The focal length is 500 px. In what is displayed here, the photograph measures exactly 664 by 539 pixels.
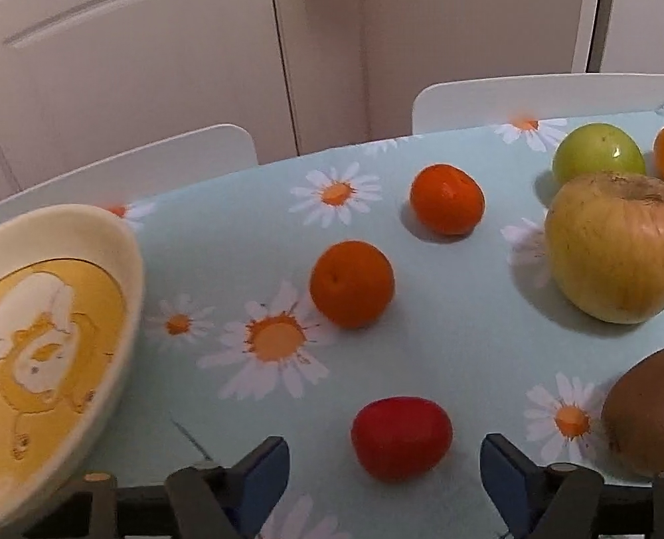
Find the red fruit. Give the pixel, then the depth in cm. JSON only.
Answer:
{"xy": [401, 438], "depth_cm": 15.8}

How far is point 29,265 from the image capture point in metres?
0.28

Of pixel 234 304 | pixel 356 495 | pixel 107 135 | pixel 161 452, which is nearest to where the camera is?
pixel 356 495

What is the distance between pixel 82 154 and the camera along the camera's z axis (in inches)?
45.50

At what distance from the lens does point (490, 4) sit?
50.4 centimetres

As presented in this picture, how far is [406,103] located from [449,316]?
0.81 m

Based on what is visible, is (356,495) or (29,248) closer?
(356,495)

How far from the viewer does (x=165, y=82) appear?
1092 mm

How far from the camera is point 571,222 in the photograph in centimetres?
18.5

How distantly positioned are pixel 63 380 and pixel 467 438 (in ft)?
0.62

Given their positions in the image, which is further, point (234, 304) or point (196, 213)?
point (196, 213)

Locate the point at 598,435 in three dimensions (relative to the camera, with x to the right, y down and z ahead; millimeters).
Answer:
(106, 64, 168)

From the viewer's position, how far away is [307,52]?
112.5 cm

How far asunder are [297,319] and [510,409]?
104 mm

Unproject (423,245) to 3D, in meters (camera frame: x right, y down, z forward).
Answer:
(0.047, -0.013, 0.254)

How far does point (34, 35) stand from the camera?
0.91 m

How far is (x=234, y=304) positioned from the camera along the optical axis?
241mm

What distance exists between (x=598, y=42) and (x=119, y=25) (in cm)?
99.3
